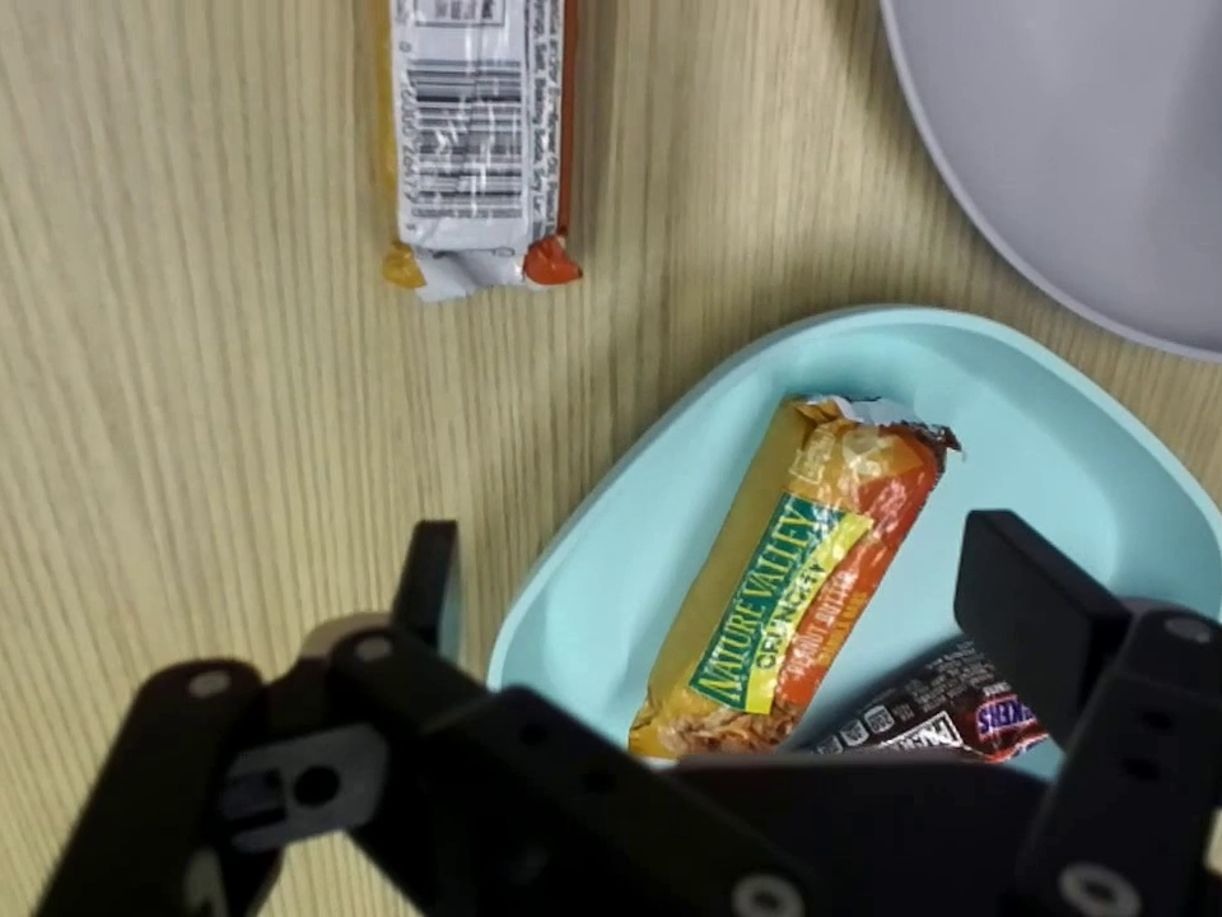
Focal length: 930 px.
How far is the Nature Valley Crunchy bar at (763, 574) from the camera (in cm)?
24.4
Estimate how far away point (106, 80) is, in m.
0.207
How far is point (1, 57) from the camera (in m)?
0.204
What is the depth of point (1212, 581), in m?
0.256
